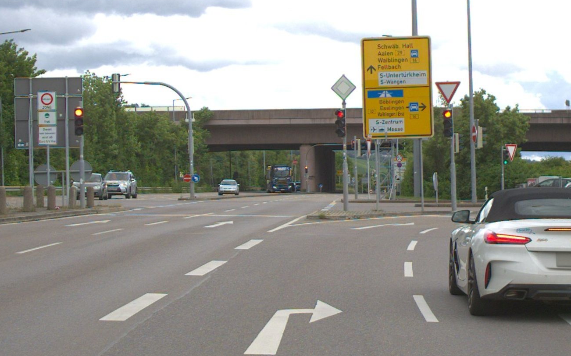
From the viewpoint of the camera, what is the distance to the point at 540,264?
14.1m

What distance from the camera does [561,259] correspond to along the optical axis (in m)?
14.1

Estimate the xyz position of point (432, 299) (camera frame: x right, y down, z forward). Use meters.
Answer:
(1.68, 1.39, 17.18)

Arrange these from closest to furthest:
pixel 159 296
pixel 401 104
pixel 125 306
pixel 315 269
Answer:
pixel 125 306 < pixel 159 296 < pixel 315 269 < pixel 401 104

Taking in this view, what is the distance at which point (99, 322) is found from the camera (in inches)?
556

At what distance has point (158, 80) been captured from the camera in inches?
3115

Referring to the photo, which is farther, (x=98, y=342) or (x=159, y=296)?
(x=159, y=296)

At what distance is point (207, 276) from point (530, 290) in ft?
22.7

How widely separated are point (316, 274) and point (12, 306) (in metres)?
6.11

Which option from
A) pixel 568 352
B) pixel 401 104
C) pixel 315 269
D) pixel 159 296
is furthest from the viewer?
pixel 401 104

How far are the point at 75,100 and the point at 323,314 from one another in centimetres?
3607

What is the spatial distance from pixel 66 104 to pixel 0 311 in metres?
32.9

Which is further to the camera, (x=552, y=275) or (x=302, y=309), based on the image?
(x=302, y=309)

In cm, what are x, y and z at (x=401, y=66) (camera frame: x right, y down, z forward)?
(375, -357, 4843)

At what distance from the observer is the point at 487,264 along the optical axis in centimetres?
1512

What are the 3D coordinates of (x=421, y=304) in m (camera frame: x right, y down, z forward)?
(1.52, 1.40, 16.75)

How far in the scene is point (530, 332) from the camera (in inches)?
559

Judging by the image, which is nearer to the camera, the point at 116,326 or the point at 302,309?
the point at 116,326

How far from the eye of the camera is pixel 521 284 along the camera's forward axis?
14157 mm

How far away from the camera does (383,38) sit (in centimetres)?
4849

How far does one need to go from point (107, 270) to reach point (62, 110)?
27.4m

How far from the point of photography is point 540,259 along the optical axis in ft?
46.3

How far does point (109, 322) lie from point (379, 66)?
115 feet
